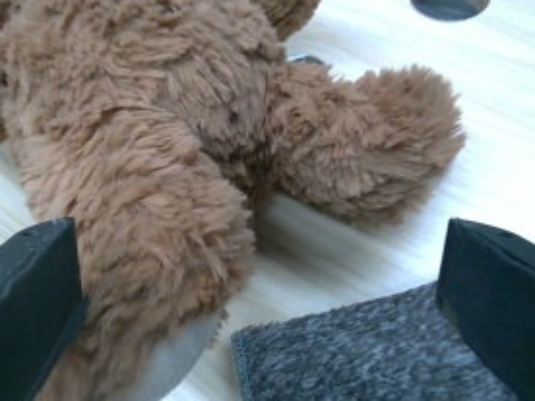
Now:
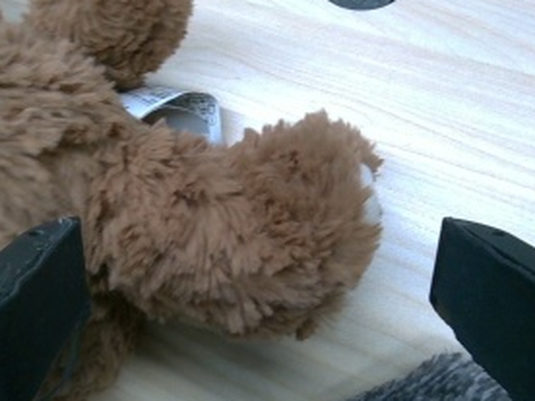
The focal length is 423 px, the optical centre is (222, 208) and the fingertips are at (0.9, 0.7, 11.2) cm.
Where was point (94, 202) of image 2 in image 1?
[270, 91]
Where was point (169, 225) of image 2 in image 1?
[321, 111]
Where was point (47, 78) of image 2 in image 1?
[244, 12]
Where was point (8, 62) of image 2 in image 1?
out of view
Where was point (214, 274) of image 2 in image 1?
[347, 148]
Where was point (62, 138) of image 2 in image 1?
[257, 47]
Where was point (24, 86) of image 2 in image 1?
[232, 14]
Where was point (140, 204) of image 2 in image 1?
[300, 98]
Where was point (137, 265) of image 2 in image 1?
[298, 133]
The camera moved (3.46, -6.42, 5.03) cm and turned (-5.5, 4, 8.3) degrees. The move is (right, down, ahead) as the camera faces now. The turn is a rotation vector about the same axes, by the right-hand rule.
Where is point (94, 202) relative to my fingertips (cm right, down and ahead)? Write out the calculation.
Same point in image 1: (270, 91)
Lens distortion: small
Corrected for the turn = (270, 91) rotated by (5.5, -4, -8.3) degrees = (221, 43)
Disparity in y = 43 - 202 = -159 px
Pixels from centre = 43 - 208 = -165 px
Depth = (focal length * move down - pixels from centre * move ahead) / disparity = (423 * (-6.42) - (-165) * 5.03) / (-159) = (-2715.66 - (-829.95)) / (-159) = -1885.71 / (-159) = 11.9 cm
Right of the camera = (x - centre x) * depth / focal length = (94 - 222) * 11.9 / 423 = -3.6 cm
Down from the camera = (y - centre y) * depth / focal length = (202 - 208) * 11.9 / 423 = -0.2 cm
Offset = (right, down, depth) - fingertips = (-3.6, -0.2, 11.9) - (0.9, 0.7, 11.2) = (-4.5, -0.9, 0.7) cm
Between the fingers? maybe
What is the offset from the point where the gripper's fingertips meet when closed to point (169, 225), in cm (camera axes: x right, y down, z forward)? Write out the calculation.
Same point in image 1: (321, 111)
Lens distortion: small
Corrected for the turn = (321, 111) rotated by (5.5, -4, -8.3) degrees = (275, 57)
Disparity in y = 57 - 225 = -168 px
Pixels from centre = 57 - 208 = -151 px
Depth = (focal length * move down - pixels from centre * move ahead) / disparity = (423 * (-6.42) - (-151) * 5.03) / (-168) = (-2715.66 - (-759.53)) / (-168) = -1956.13 / (-168) = 11.6 cm
Right of the camera = (x - centre x) * depth / focal length = (169 - 222) * 11.6 / 423 = -1.5 cm
Down from the camera = (y - centre y) * depth / focal length = (225 - 208) * 11.6 / 423 = 0.5 cm
Offset = (right, down, depth) - fingertips = (-1.5, 0.5, 11.6) - (0.9, 0.7, 11.2) = (-2.4, -0.2, 0.4) cm
Between the fingers? maybe
